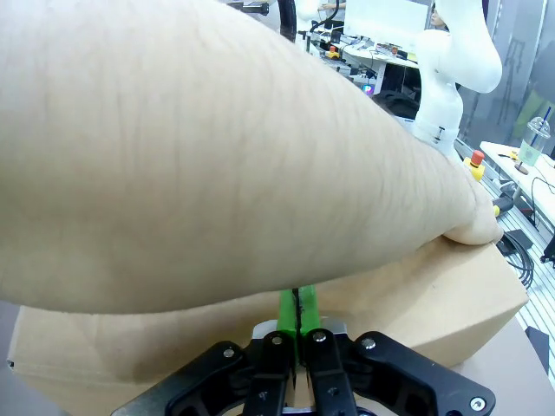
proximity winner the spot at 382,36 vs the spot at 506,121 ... the spot at 382,36
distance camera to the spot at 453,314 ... 174 mm
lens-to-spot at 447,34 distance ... 561 mm
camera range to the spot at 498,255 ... 217 mm
